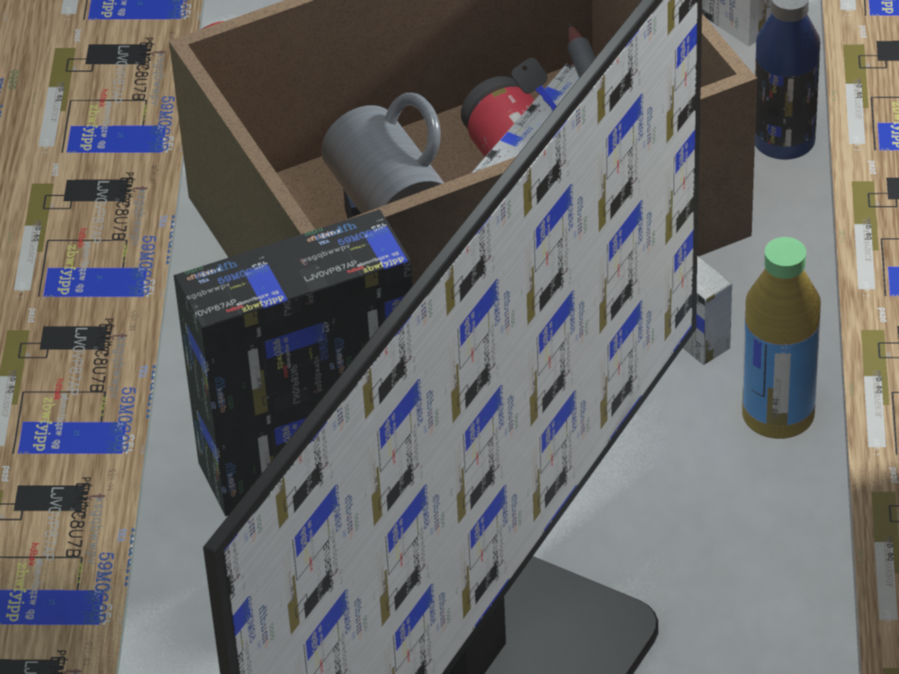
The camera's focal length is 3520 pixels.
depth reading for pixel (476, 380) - 2.27m
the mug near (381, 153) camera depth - 2.75m
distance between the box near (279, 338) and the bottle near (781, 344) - 0.37m
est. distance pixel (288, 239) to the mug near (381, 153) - 0.23m
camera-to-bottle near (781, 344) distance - 2.59m
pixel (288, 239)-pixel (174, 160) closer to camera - pixel (288, 239)
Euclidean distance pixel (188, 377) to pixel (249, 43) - 0.32m
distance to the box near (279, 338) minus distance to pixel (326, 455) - 0.43m
